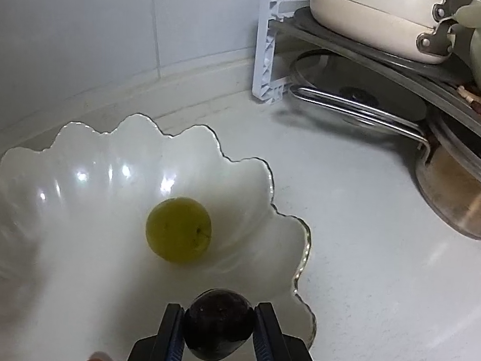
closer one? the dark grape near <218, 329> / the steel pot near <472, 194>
the dark grape
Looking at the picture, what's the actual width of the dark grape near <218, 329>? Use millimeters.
roughly 29 millimeters
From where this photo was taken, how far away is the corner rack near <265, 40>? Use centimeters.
roughly 31.3 centimeters
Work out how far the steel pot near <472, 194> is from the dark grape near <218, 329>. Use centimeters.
roughly 29.3 centimeters
